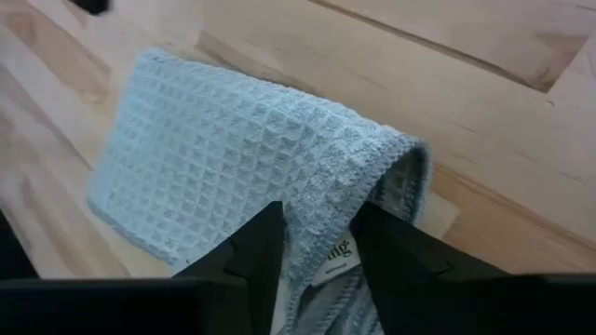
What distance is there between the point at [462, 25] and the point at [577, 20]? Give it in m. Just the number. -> 0.029
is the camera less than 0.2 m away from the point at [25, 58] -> no
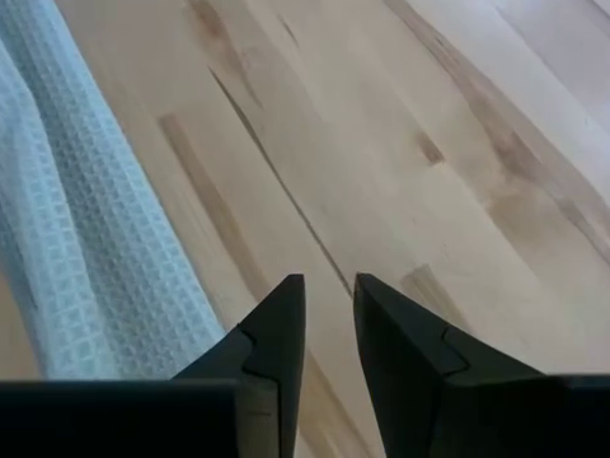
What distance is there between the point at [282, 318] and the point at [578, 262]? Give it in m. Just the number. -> 0.204
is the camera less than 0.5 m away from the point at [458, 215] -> yes
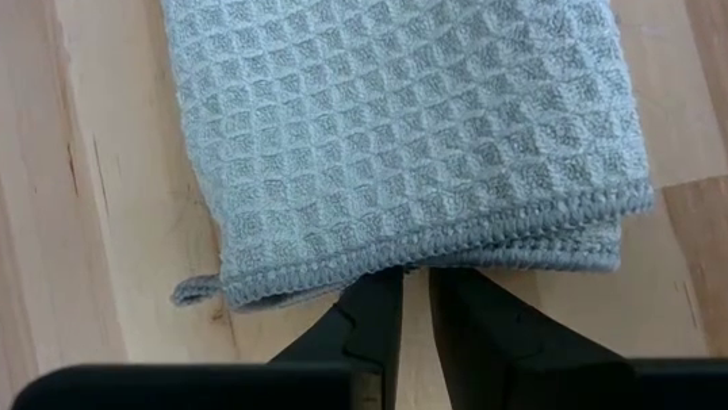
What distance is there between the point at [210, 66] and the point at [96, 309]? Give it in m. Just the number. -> 0.100
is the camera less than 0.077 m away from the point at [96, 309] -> no
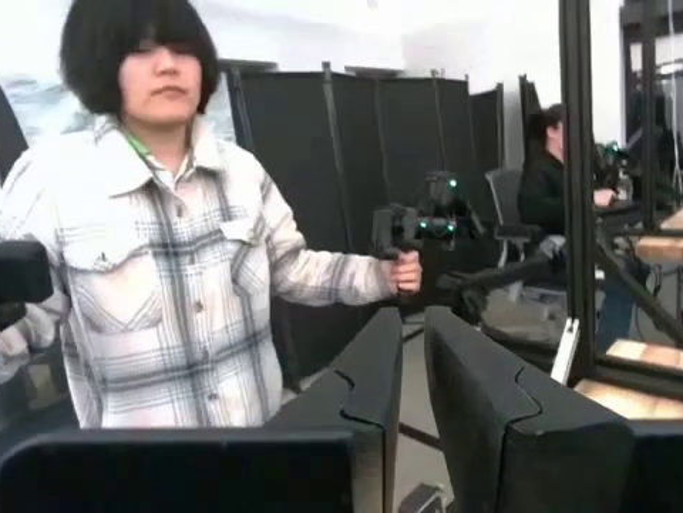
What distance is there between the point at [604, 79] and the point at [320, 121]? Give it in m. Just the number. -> 2.354
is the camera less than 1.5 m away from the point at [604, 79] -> no
